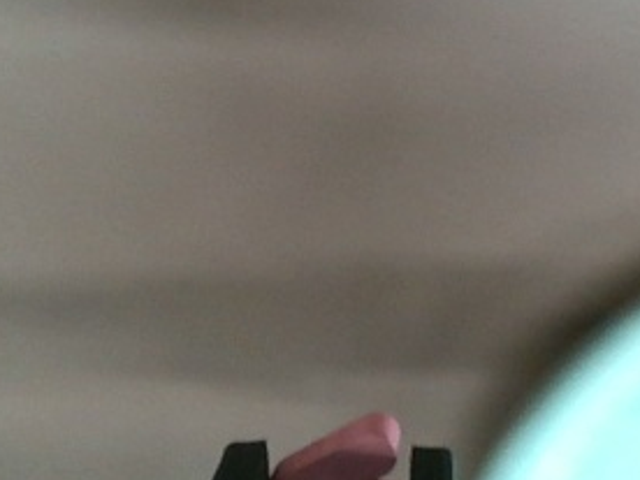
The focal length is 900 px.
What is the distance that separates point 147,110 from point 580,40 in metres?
0.100

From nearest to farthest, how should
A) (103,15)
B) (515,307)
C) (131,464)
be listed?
(103,15) < (515,307) < (131,464)

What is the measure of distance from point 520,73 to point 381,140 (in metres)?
0.036

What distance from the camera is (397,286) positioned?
0.739 feet

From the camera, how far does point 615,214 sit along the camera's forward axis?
0.216 metres

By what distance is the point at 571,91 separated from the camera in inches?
8.00

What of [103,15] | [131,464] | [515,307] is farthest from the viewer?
[131,464]

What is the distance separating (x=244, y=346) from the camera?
23.3 cm

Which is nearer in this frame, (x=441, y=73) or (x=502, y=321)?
(x=441, y=73)

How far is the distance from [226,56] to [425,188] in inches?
2.20

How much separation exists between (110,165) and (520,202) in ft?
0.320

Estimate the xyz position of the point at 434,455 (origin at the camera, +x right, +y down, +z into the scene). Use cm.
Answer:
(2.0, 3.6, 15.3)

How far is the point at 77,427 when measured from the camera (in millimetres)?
243

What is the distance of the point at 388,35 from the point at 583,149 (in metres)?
0.054

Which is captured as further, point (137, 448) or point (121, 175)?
point (137, 448)

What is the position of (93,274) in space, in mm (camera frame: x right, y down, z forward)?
(-54, 8, 225)

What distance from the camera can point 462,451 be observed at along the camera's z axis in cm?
24.5

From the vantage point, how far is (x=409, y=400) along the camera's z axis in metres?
0.238

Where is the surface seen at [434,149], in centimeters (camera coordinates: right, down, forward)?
(2.7, -2.1, 21.0)

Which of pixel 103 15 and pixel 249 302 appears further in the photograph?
pixel 249 302

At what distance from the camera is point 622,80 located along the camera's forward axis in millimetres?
202

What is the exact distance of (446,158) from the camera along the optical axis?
21.1 centimetres
